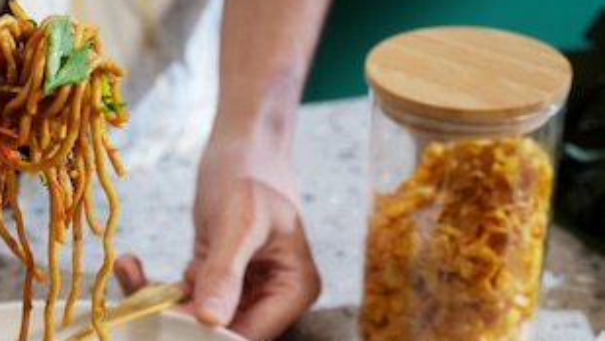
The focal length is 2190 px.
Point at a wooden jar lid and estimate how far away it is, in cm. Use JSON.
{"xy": [468, 75], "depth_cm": 94.1}
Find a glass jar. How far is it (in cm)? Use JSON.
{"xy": [457, 196], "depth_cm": 93.7}
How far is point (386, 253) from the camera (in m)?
0.964
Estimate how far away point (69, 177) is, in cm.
88.1
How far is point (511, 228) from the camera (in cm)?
93.5
